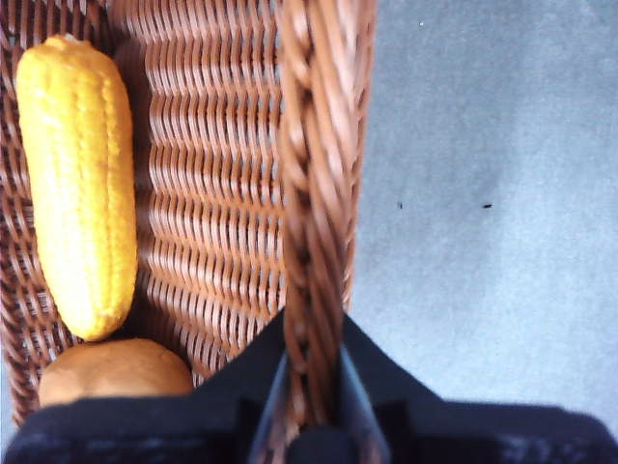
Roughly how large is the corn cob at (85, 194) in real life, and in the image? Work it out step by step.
Actual size ≈ 13.5 cm
Opposite edges: (63, 36), (106, 336)
Size in the image = √((106 − 63)² + (336 − 36)²) = 303 px
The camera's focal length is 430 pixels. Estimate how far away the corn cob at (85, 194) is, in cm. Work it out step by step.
Distance = focal length × actual size ÷ size in the image = 430 × 13.5 ÷ 303 = 19.2 cm
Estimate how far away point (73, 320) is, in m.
0.20
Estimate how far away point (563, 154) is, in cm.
26.9
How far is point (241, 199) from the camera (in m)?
0.18
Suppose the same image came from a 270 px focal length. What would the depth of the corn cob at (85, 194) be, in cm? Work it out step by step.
Distance = focal length × actual size ÷ size in the image = 270 × 13.5 ÷ 303 = 12.0 cm
